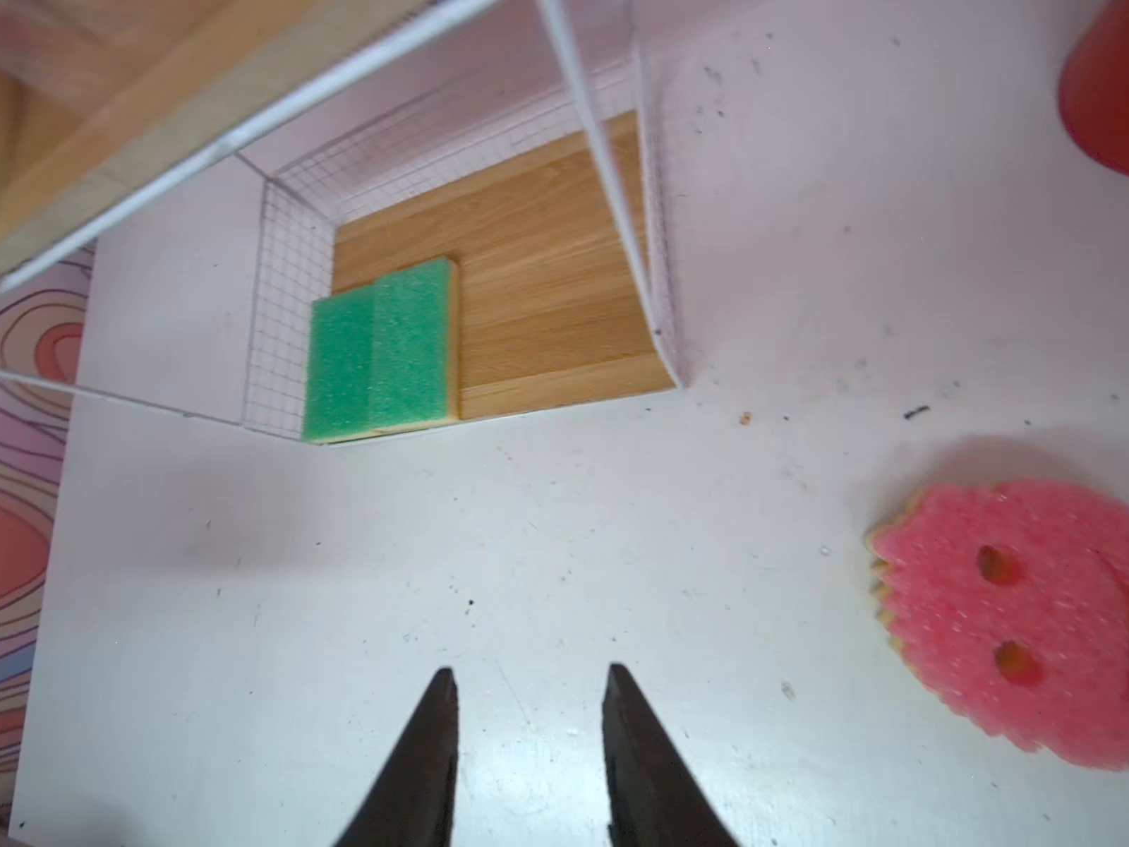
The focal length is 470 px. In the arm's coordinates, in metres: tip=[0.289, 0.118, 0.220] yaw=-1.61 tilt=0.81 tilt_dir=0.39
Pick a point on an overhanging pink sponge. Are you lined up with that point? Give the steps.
Overhanging pink sponge: at (1055, 613)
Where the gripper would land if lowered vertically: (671, 604)
Offset right in the image ~ 0.153 m
Offset up in the image ~ 0.006 m
Image right, in the arm's axes = (cos(yaw), sin(yaw)) = (cos(-1.61), sin(-1.61)) = (-0.039, -0.999)
Image up, in the arm's axes = (-sin(yaw), cos(yaw)) = (0.999, -0.039)
Move = offset right * image right + offset up * image up = 0.153 * (-0.039, -0.999) + 0.006 * (0.999, -0.039) = (0.000, -0.153) m
Target = tip + move = (0.289, 0.118) + (0.000, -0.153) = (0.289, -0.035) m
Distance to move = sqrt(0.000**2 + (-0.153)**2) = 0.153 m
Lined up (within 0.02 m)? 0.153 >= 0.02, so no
